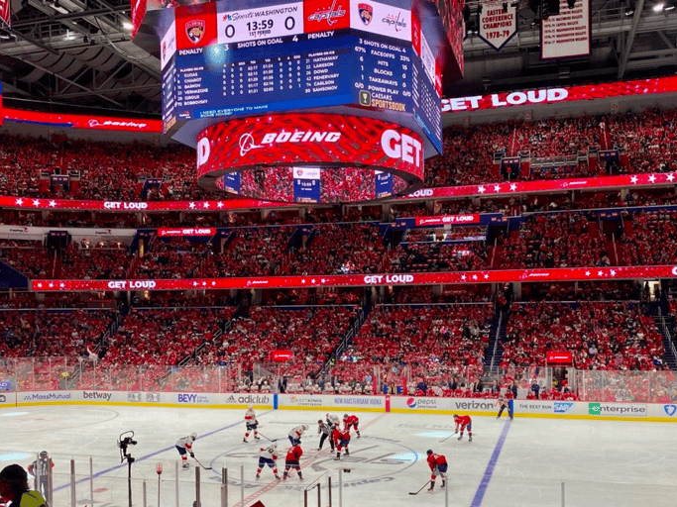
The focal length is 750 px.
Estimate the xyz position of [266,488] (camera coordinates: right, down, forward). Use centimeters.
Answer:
(-178, 580, 1844)

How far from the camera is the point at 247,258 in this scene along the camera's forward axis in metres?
46.5

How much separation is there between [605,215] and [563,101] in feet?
23.4

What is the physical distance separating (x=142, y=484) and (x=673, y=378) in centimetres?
2235

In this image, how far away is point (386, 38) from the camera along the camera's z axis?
55.3ft

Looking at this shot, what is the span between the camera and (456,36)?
19402 mm

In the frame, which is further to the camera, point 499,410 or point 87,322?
point 87,322

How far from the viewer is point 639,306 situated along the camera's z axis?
3788cm

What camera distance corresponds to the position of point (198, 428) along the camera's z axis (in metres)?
28.6

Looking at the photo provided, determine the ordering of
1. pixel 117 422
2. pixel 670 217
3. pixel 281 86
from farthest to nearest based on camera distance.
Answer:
pixel 670 217 > pixel 117 422 > pixel 281 86

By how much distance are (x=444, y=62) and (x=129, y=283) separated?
98.9 ft

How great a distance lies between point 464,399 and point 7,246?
102 feet

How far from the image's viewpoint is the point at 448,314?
40772mm

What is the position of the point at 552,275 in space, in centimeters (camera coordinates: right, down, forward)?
(1105, 115, 3878)

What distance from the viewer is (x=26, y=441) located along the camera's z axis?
25.7 meters

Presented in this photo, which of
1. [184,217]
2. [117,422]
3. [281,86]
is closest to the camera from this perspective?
[281,86]

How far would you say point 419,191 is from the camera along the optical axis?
43.4 m

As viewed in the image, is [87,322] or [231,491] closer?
[231,491]

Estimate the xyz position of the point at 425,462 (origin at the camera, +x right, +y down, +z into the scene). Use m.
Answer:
(2.50, 6.00, 21.48)

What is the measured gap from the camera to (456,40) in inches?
766

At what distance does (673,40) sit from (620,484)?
119 feet

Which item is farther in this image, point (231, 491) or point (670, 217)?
point (670, 217)

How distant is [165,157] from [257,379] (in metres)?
23.5
